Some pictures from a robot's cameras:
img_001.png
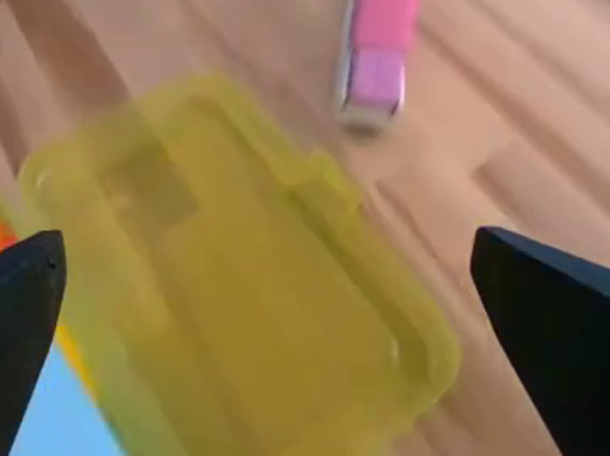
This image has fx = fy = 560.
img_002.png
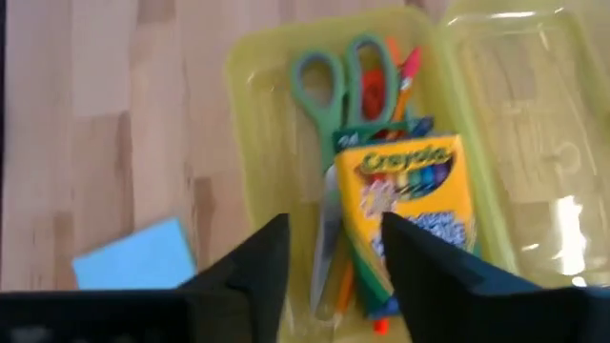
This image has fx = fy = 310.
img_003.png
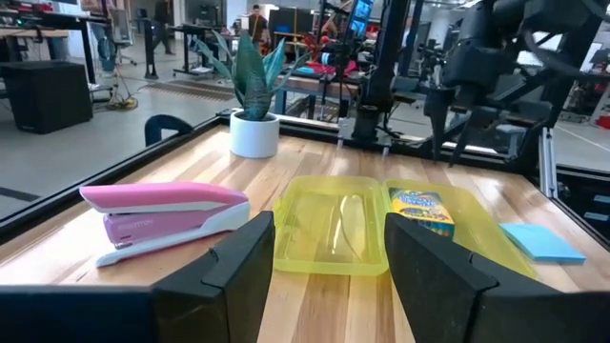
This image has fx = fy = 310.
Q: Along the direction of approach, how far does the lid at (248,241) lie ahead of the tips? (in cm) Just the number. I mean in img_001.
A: 17.3
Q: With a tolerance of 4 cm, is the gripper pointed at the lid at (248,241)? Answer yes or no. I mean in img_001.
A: No.
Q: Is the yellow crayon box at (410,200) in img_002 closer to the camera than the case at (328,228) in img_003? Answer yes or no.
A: Yes.
